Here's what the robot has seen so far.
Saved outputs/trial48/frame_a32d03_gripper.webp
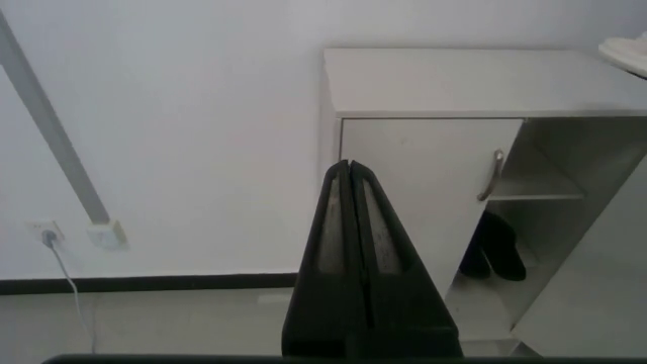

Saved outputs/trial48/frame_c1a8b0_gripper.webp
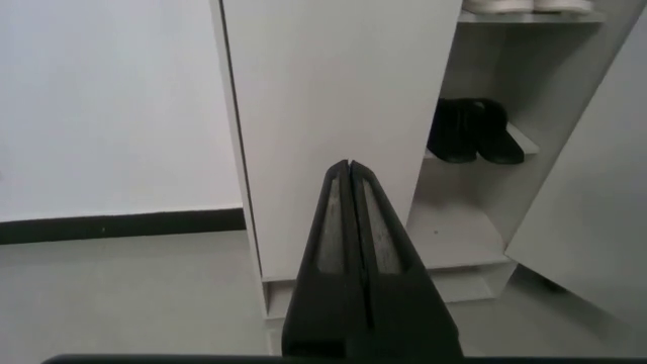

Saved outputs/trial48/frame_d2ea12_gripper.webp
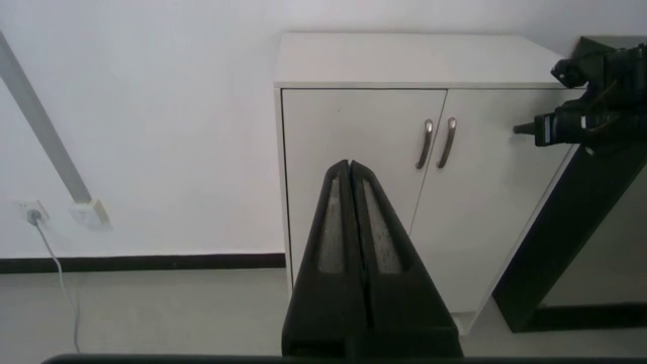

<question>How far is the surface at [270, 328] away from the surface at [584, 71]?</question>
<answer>36.1 inches</answer>
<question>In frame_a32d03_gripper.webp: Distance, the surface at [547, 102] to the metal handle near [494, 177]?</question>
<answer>4.5 inches</answer>
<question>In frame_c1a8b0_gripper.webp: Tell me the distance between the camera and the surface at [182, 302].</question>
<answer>27.1 inches</answer>
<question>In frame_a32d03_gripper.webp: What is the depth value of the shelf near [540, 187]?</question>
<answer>24.3 inches</answer>
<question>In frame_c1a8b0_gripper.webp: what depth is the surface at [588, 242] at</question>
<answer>20.1 inches</answer>
